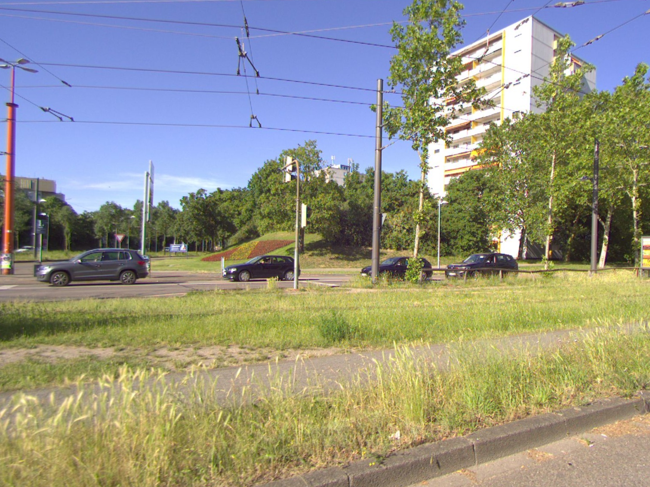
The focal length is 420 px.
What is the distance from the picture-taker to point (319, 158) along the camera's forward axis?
147 ft

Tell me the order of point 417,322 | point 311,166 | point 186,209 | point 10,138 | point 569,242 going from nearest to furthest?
point 417,322, point 10,138, point 311,166, point 186,209, point 569,242

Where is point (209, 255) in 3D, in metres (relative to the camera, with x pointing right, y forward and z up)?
(-12.71, 48.20, -1.27)

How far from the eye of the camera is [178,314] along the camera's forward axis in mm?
7911

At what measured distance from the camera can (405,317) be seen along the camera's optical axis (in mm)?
7441

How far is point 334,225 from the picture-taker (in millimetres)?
42530

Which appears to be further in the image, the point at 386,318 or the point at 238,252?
the point at 238,252

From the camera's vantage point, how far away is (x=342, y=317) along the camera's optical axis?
6.83 m

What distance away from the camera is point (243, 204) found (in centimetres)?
6725

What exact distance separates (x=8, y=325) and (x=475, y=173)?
5216 cm

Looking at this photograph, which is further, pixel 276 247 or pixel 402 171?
pixel 402 171

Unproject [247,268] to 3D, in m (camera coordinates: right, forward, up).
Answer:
(-4.11, 23.18, -1.32)

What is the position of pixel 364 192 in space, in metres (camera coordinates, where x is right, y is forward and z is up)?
(5.14, 54.69, 6.39)

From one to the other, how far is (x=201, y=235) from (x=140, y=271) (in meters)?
43.2

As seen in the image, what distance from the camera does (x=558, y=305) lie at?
8.86 m

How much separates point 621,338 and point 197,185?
55.9m

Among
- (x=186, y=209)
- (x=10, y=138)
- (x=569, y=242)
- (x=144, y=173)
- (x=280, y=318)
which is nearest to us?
(x=280, y=318)

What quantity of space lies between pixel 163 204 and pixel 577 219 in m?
72.2

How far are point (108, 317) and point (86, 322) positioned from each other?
1.11 ft

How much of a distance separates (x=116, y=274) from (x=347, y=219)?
97.2 ft

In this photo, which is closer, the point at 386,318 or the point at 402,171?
the point at 386,318

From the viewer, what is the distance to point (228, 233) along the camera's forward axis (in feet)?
221

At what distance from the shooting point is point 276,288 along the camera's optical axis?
15.6 m
